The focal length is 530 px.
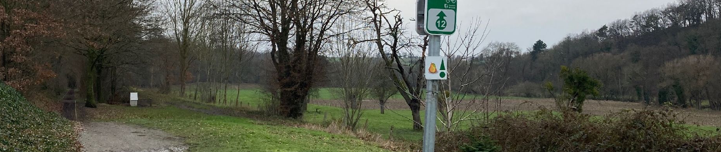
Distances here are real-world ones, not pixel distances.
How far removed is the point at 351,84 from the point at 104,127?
9245 mm

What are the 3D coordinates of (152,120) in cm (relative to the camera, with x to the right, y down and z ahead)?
(-729, 154, 1840)

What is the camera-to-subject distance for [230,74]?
4754 cm

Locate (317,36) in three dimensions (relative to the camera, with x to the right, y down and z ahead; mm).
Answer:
(-2029, -1844, 24834)

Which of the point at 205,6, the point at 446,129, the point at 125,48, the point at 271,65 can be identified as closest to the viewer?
the point at 446,129

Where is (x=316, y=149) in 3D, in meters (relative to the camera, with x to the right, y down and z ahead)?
(-0.92, 1.54, 11.00)

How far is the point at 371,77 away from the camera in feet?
69.8

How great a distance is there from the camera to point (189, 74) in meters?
46.4

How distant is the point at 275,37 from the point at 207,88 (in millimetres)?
19403

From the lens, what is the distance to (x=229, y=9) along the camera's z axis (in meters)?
25.5

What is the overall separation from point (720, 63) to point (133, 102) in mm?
52294

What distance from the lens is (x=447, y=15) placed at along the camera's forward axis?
4.62m

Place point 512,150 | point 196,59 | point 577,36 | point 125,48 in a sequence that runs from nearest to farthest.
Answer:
point 512,150, point 125,48, point 196,59, point 577,36

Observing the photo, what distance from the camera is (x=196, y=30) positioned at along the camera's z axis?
127 feet

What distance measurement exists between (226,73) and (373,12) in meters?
20.4

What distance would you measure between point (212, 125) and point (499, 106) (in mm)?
9054

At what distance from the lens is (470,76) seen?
13577 millimetres

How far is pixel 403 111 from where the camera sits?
4315 cm

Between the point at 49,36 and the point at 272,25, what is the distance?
37.0 ft

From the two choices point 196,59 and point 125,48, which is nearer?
point 125,48

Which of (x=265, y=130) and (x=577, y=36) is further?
(x=577, y=36)

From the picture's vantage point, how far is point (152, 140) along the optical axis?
11610 millimetres

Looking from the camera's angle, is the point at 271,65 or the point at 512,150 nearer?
the point at 512,150
